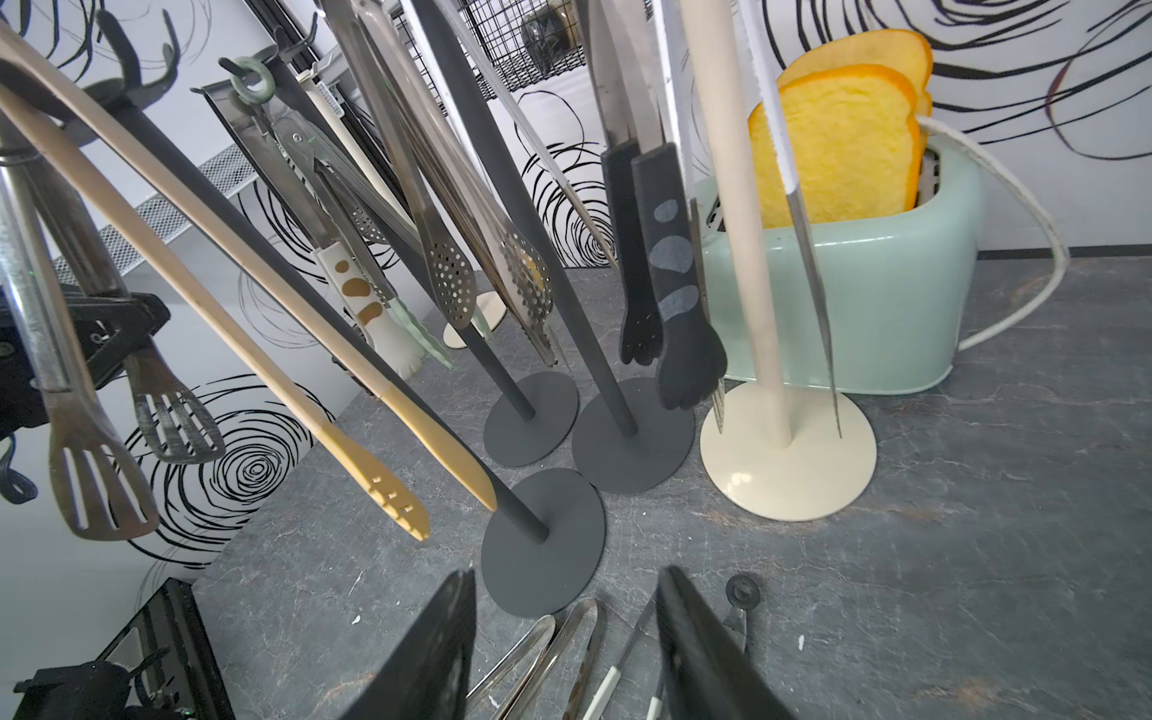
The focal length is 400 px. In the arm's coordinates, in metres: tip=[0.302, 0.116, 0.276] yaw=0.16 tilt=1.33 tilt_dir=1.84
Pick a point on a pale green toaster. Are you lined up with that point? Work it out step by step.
Pale green toaster: pixel (873, 311)
Where the gripper would land if it went straight down: below the image
Error right in the image ≈ 0.176 m
Error up in the image ≈ 0.205 m
Image right, in the arm's axes = (cos(yaw), sin(yaw)) = (cos(0.16), sin(0.16)) = (0.987, 0.159)
Image up, in the arm's axes = (-sin(yaw), cos(yaw)) = (-0.159, 0.987)
Move = error right × image right + error up × image up = 0.176 × (0.987, 0.159) + 0.205 × (-0.159, 0.987) = (0.141, 0.230) m
New position = tip + move = (0.302, 0.116) + (0.141, 0.230) = (0.443, 0.346) m
Length of the move = √(0.141² + 0.230²) = 0.270 m
Lined up (within 0.02 m)? 0.270 ≥ 0.02, so no
